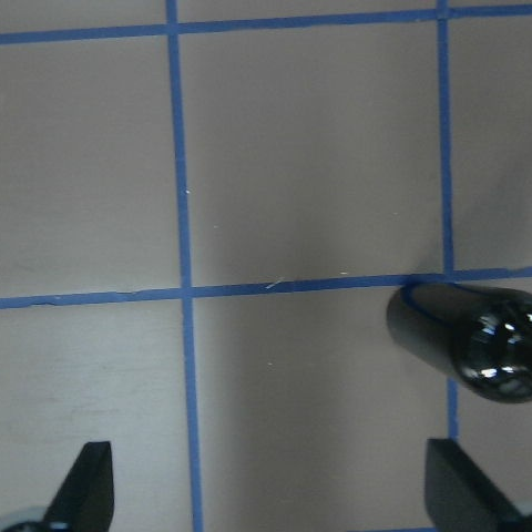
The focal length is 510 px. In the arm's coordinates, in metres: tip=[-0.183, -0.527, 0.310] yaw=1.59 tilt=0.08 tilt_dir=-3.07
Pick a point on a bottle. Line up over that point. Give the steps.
Bottle: at (500, 340)
Where the gripper would land: (241, 321)
Offset right in the image ≈ 0.150 m
Offset up in the image ≈ 0.009 m, after correcting for the viewing angle (in raw pixels, the point is below the landing spot)
Image right, in the arm's axes = (cos(yaw), sin(yaw)) = (cos(1.59), sin(1.59)) = (-0.019, 1.000)
Image up, in the arm's axes = (-sin(yaw), cos(yaw)) = (-1.000, -0.019)
Move = offset right * image right + offset up * image up = 0.150 * (-0.019, 1.000) + 0.009 * (-1.000, -0.019) = (-0.012, 0.150) m
New position = tip + move = (-0.183, -0.527) + (-0.012, 0.150) = (-0.195, -0.377) m
Length of the move = sqrt((-0.012)^2 + 0.150^2) = 0.150 m
Lined up already (within 0.02 m)? 0.150 >= 0.02, so no
